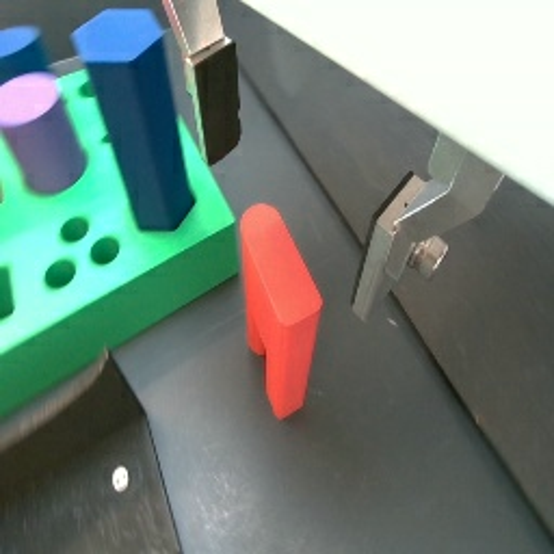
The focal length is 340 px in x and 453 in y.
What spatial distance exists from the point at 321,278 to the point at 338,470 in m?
0.122

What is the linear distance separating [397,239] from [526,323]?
17.6cm

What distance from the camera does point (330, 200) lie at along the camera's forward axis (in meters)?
0.344

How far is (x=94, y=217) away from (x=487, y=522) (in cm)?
32.0

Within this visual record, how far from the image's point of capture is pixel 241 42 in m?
0.447

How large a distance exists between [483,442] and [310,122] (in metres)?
0.267

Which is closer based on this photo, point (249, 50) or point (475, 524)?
point (475, 524)

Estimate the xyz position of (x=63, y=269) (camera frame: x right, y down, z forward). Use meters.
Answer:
(-0.153, -0.004, 0.249)

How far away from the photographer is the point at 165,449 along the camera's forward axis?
0.233 metres

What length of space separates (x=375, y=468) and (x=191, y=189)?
0.686 ft

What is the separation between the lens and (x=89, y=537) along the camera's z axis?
0.663ft

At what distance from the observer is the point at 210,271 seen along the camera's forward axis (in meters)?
0.279

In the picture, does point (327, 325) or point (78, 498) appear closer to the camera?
point (78, 498)

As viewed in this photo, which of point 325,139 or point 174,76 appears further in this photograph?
point 174,76

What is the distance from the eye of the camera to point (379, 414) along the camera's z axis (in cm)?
24.6

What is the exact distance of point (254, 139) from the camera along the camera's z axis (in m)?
0.386

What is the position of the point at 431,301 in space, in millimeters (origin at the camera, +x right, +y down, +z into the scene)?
(126, 15, 263)

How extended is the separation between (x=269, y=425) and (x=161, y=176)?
0.150 m

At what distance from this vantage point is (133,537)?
0.664 ft

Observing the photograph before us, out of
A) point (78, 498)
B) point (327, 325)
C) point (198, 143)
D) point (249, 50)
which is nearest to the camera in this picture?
point (78, 498)

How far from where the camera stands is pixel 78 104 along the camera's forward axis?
328mm

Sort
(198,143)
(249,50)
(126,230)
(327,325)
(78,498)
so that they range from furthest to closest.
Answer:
(249,50), (198,143), (327,325), (126,230), (78,498)

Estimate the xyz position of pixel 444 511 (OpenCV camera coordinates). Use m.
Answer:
(0.113, 0.115, 0.218)
